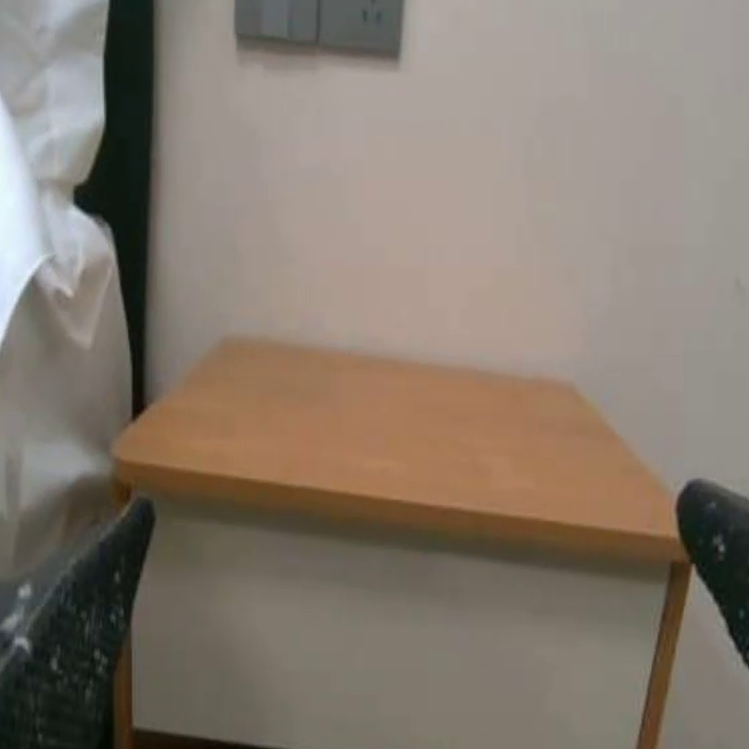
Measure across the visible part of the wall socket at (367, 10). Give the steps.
Real size ≈ 8.5 cm
Edge pixels: (319, 9), (402, 11)
Size in the image = √((402 − 319)² + (11 − 9)²) = 83 px
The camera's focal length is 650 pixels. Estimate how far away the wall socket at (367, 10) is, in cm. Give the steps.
Depth = focal length × real size / size in the image = 650 × 8.5 / 83 = 66.6 cm
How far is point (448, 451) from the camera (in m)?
0.499
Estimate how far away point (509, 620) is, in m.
0.448
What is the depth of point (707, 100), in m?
0.670
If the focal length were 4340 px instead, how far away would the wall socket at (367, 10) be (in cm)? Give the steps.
Depth = focal length × real size / size in the image = 4340 × 8.5 / 83 = 444.5 cm
